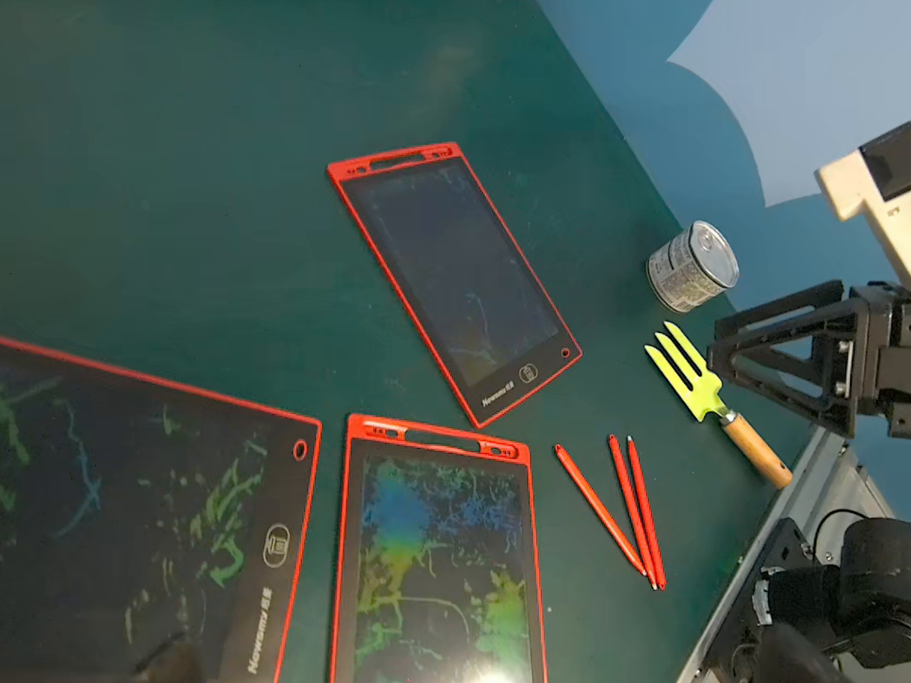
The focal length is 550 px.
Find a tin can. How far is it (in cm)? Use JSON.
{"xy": [695, 263], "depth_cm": 55.0}
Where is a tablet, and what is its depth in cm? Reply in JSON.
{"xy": [454, 263], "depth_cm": 44.7}
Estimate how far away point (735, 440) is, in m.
0.546
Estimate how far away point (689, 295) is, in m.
0.577
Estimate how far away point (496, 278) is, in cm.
46.7
